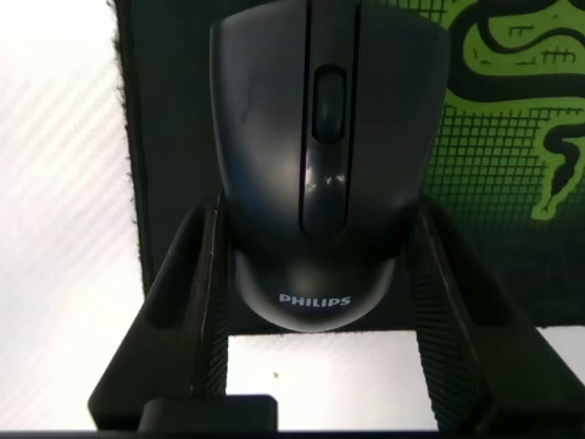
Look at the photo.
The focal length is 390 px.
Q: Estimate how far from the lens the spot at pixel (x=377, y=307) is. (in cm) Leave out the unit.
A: 17.1
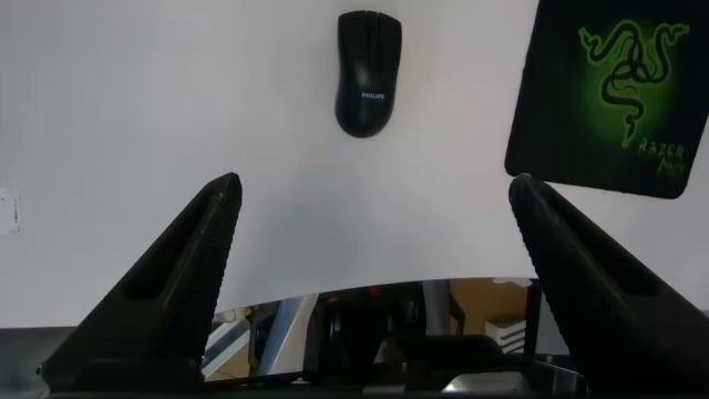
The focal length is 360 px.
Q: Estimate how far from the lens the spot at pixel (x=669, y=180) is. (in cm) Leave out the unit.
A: 45.3
